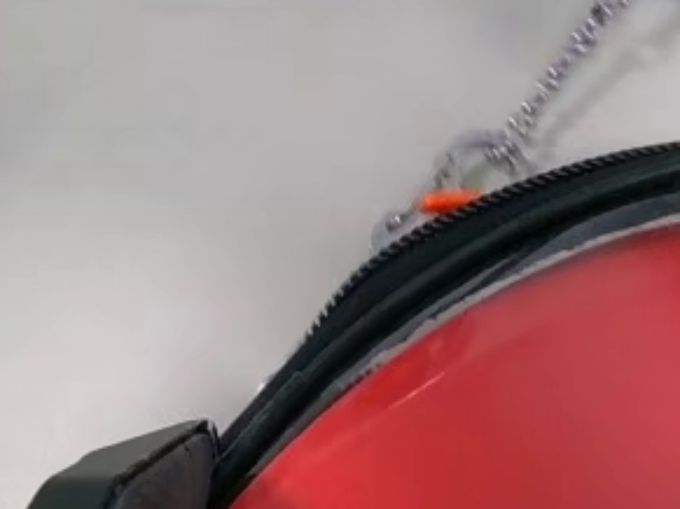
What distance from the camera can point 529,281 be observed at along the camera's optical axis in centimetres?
10.7

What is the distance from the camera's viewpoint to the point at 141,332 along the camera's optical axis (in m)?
0.13

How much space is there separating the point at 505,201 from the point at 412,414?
3.0cm

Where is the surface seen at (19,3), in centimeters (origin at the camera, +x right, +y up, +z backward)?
(-5.3, 4.1, -16.6)

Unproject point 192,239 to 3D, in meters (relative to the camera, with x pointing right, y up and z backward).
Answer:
(-0.021, 0.002, -0.136)

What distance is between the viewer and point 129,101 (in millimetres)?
152

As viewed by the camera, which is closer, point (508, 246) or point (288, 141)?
point (508, 246)

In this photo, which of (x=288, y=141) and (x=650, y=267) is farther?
(x=288, y=141)

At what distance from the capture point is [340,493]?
0.10 metres

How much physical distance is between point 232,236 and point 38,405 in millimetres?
35

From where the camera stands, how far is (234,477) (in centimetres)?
10.1

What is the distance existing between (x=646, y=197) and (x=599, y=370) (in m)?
0.03

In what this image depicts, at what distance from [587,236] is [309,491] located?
0.05 metres

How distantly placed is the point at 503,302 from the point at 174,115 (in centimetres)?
6.8

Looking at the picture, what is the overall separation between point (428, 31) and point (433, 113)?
0.054 ft

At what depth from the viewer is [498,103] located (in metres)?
0.15

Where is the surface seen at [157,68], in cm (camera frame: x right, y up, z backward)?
(-2.9, 2.9, -15.6)

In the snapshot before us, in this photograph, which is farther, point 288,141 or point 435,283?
point 288,141

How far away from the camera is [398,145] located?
0.475 feet

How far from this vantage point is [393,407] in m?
0.10

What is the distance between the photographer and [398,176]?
0.466 feet
